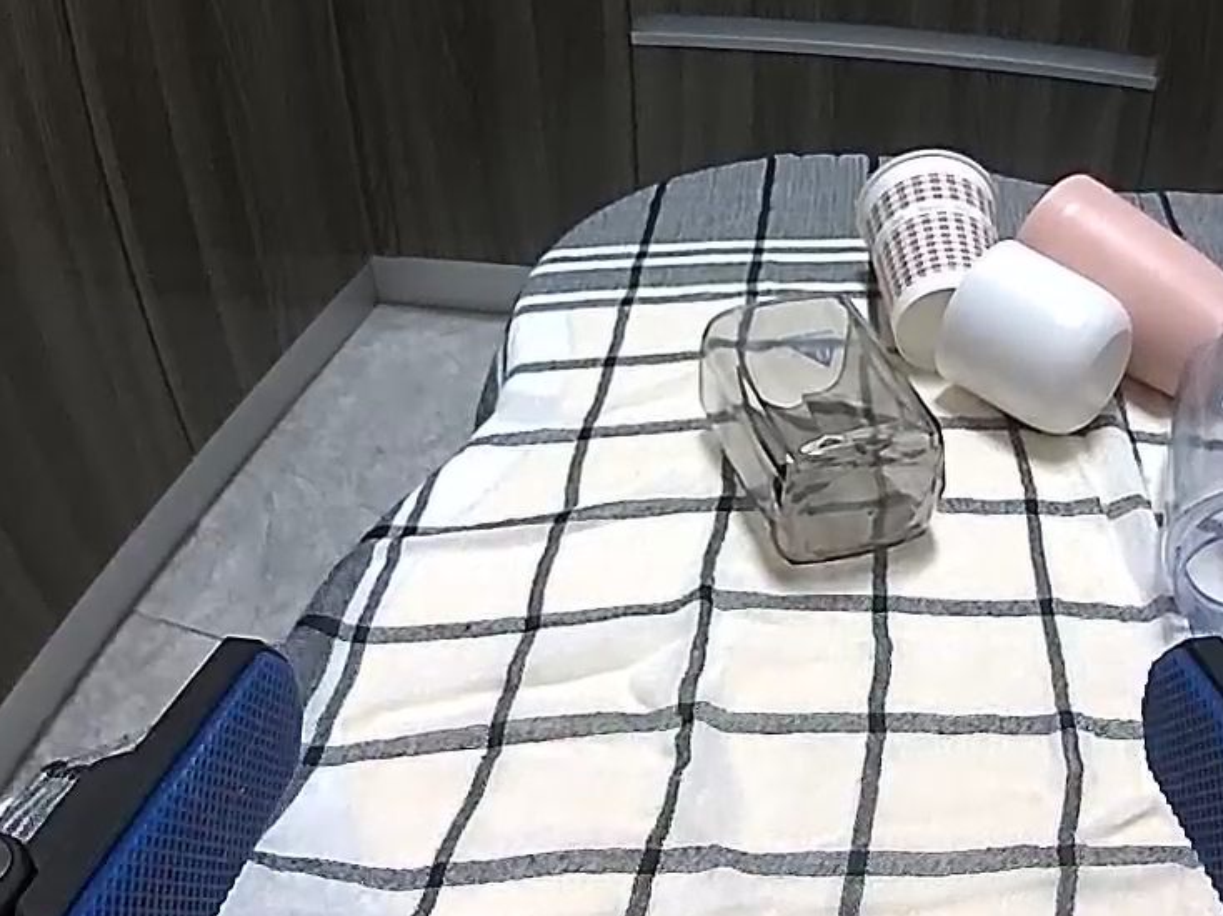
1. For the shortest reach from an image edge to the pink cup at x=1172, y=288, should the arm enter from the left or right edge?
right
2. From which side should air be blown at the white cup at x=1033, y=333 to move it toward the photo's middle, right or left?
right
